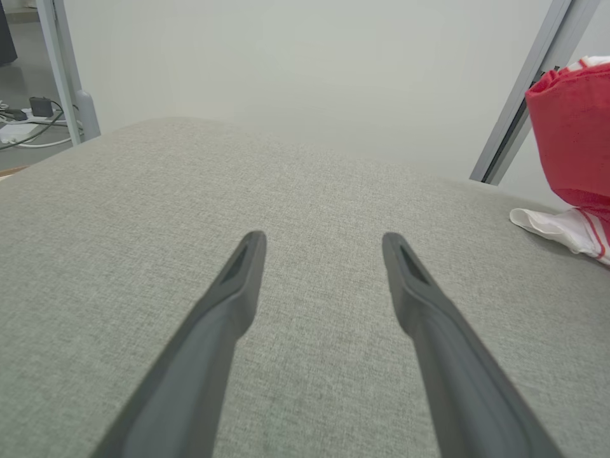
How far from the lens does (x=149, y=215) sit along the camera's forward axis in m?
0.259

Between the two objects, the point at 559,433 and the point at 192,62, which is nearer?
the point at 559,433

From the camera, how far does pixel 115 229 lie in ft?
0.797

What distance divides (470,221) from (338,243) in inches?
5.80

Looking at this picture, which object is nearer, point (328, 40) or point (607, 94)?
point (607, 94)

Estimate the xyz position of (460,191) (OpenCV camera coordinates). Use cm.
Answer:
(19.0, -4.6, 36.3)

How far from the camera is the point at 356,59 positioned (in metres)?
0.612

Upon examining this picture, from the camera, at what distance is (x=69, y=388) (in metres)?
0.156

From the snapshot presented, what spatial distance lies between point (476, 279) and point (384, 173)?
0.183m

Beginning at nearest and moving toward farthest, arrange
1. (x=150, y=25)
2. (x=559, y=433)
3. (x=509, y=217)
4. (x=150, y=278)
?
(x=559, y=433), (x=150, y=278), (x=509, y=217), (x=150, y=25)

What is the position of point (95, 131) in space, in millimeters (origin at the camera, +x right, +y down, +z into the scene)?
(-594, -279, 914)

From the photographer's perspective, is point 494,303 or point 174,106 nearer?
point 494,303

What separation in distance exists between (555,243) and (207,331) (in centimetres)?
33.8

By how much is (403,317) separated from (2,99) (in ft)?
6.103

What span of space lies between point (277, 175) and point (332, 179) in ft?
0.197

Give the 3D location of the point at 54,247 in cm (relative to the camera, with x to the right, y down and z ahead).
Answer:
(-17.2, 1.2, 22.5)

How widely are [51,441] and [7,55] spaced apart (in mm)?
2223

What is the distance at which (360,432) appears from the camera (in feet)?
0.486

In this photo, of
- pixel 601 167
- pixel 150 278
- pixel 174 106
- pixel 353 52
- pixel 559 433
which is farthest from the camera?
pixel 174 106

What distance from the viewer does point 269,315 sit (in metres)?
0.194

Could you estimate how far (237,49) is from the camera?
66.9cm

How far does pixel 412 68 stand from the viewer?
0.592 meters

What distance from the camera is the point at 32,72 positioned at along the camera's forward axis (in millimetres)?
1566
